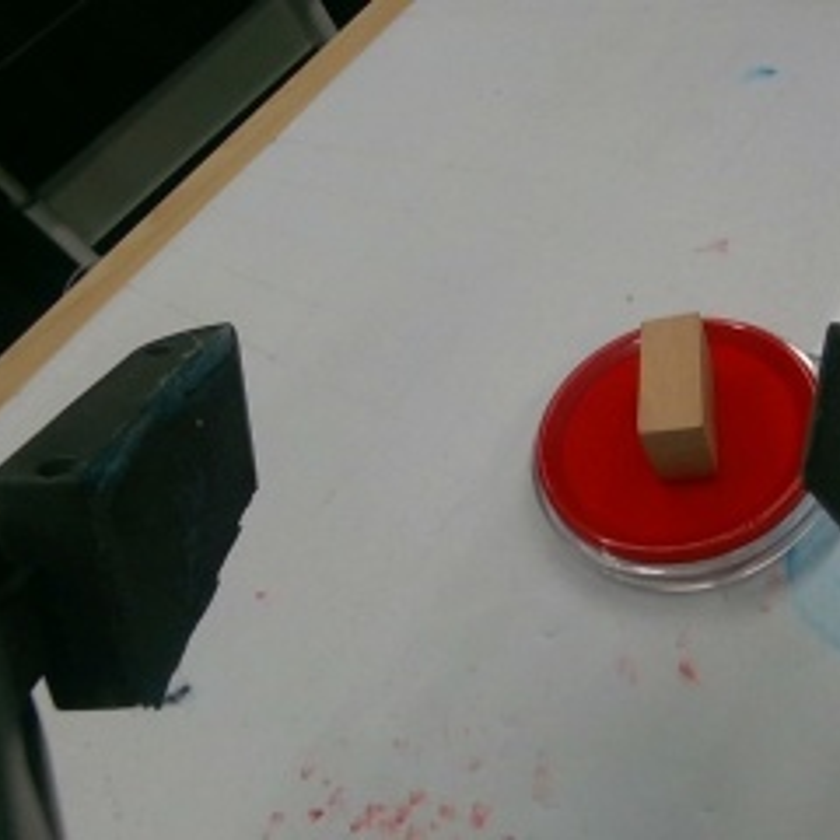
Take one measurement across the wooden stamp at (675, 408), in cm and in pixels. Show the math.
Physical size ≈ 4.0 cm
Edges: (670, 317), (679, 478)
Size in the image = √((679 − 670)² + (478 − 317)²) = 161 px
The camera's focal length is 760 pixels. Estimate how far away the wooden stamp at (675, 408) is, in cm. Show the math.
Distance from the camera = focal length × physical size ÷ size in the image = 760 × 4.0 ÷ 161 = 18.9 cm
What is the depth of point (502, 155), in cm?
33.7
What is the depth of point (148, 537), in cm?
7.8
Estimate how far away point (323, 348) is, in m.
0.307
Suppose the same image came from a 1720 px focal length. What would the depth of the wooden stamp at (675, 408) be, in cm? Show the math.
Distance from the camera = focal length × physical size ÷ size in the image = 1720 × 4.0 ÷ 161 = 42.7 cm
